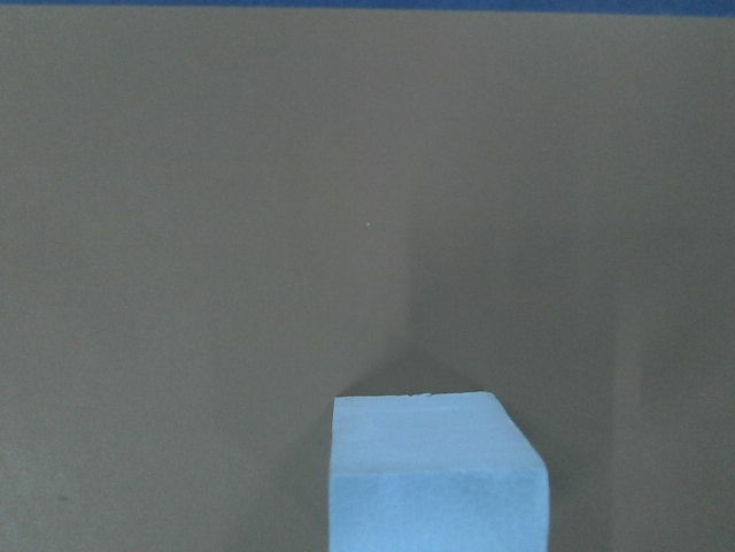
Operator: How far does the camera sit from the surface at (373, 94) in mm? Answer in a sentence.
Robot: The estimated depth of the surface at (373, 94) from the camera is 194 millimeters.
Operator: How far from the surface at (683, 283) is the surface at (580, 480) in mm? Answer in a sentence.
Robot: Taking depth into account, the surface at (580, 480) and the surface at (683, 283) are 86 millimeters apart.
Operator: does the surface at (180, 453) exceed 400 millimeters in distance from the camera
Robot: No
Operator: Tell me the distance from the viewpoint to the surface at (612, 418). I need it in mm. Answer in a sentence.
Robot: The surface at (612, 418) has a depth from the camera of 207 millimeters.
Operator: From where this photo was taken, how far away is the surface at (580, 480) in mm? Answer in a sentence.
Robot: The surface at (580, 480) has a depth from the camera of 209 millimeters.
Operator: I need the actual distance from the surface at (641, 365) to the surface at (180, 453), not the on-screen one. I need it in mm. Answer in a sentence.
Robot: As the crow flies, the surface at (641, 365) to the surface at (180, 453) is 180 millimeters.
